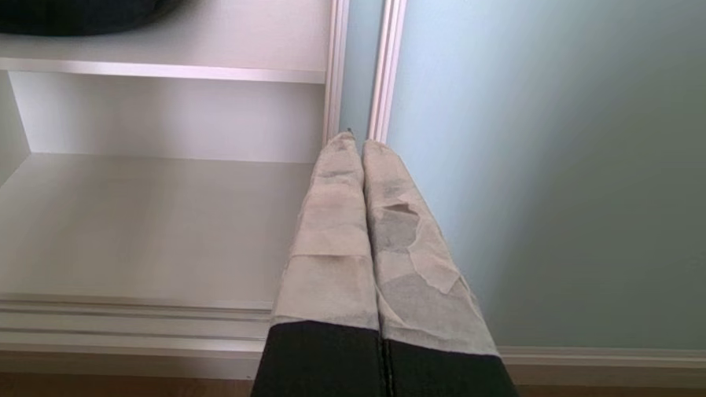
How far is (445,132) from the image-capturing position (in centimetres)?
60.5

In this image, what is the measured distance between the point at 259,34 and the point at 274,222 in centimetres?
43.5

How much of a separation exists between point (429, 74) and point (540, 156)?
0.591 feet

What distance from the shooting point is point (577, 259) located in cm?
73.8

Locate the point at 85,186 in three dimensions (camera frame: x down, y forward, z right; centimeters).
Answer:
(-2.5, 106.7, -58.4)

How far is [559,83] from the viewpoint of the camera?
0.576 metres

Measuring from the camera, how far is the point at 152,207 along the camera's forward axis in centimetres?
103.9

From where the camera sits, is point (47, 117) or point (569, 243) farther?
point (47, 117)

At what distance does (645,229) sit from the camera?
71.0 cm

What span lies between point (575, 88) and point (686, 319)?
1.541 ft

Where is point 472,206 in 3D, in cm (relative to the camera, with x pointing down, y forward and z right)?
(1.0, 67.1, 15.3)

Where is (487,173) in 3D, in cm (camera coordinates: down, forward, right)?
(-3.1, 64.2, 16.4)

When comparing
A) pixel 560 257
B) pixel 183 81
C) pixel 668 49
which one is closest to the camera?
pixel 668 49

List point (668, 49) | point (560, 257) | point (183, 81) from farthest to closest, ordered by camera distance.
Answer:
point (183, 81) → point (560, 257) → point (668, 49)

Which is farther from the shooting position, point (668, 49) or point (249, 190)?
point (249, 190)

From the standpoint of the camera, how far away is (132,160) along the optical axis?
1.154 metres

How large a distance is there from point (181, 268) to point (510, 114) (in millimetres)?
632

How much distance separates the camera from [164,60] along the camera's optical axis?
0.618 meters

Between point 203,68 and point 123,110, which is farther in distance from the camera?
point 123,110

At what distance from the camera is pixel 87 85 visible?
106.4 centimetres

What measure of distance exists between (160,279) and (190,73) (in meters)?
0.433

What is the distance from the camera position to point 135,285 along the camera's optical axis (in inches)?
34.38

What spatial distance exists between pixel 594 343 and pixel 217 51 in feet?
2.382
